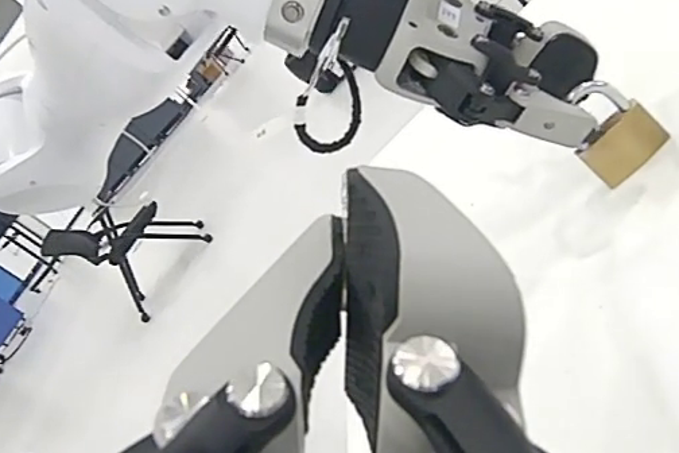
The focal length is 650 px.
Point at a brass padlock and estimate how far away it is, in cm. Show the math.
Position in the image: (627, 139)
Edges: (579, 158), (635, 103)
Apparent size = sqrt((635 - 579)^2 + (158 - 103)^2) = 78 px
Actual size: about 4.1 cm
Distance = focal length * actual size / apparent size = 650 * 4.1 / 78 = 34.2 cm
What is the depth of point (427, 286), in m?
0.093
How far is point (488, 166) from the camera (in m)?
0.506
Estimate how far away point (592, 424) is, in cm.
28.4
